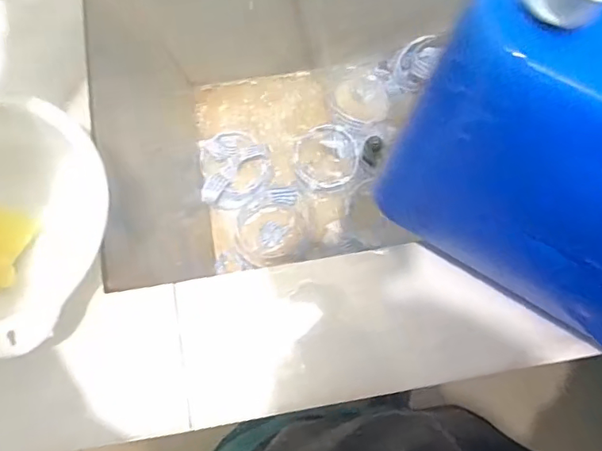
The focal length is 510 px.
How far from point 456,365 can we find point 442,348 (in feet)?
0.066

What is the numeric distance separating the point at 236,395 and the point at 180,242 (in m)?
0.460

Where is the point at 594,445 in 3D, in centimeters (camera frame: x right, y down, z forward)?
(65.1, 48.7, 117.5)

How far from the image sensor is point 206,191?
0.888m

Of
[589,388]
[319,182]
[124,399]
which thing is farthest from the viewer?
[589,388]

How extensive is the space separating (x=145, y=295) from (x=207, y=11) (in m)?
0.613

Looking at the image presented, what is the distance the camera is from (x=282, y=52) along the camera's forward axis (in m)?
0.949

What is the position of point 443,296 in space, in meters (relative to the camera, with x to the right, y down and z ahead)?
(0.134, 0.066, 0.488)

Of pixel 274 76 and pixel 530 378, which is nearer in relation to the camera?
pixel 274 76

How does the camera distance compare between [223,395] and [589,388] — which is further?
[589,388]

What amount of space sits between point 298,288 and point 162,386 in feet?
0.484

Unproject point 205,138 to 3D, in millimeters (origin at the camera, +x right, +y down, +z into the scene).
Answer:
(-174, -160, 929)

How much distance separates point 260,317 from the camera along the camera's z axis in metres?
0.481

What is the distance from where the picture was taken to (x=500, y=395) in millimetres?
1273

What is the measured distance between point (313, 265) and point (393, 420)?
156mm

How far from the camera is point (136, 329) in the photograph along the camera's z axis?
1.559 feet

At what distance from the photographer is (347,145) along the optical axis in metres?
0.902

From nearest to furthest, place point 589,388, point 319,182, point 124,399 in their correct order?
point 124,399, point 319,182, point 589,388

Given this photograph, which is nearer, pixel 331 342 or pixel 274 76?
pixel 331 342

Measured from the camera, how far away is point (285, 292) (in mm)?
486

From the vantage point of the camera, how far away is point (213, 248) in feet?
2.927

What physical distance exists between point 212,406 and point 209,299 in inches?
3.65

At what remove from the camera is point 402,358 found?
49.9cm
